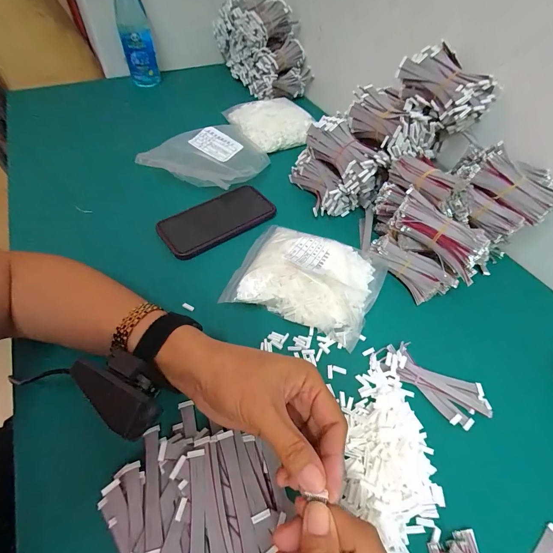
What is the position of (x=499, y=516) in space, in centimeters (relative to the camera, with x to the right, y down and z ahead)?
(18.0, 19.4, 25.2)

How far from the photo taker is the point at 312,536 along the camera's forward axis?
165 millimetres

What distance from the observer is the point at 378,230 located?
16.98 inches

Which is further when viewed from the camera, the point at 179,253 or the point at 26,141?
the point at 26,141

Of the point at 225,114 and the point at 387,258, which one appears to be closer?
the point at 387,258

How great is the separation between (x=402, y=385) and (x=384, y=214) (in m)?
0.219

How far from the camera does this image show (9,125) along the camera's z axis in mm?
722

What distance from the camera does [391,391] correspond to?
29.8 centimetres

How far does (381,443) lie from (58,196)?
3.268 feet

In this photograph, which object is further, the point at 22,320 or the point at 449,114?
the point at 449,114

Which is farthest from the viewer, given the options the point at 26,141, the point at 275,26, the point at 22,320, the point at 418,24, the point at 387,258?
the point at 26,141

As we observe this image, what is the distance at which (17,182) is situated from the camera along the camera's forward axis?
31.34 inches

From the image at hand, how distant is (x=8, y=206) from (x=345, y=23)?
94.2cm

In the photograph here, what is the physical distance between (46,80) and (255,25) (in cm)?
57.6

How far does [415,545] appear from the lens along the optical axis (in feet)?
0.771

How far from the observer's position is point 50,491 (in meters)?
0.266

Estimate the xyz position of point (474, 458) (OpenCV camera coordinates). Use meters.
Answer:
(0.175, 0.161, 0.275)

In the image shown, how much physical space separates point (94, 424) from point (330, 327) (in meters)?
0.258

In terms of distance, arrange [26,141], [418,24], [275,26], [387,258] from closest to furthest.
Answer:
[387,258] < [418,24] < [275,26] < [26,141]

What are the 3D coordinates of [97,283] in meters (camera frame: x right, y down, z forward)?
(-0.166, 0.006, 0.279)

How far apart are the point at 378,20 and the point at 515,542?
0.733m

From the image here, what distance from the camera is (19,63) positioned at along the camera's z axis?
0.738 m

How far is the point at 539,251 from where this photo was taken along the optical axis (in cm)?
41.1
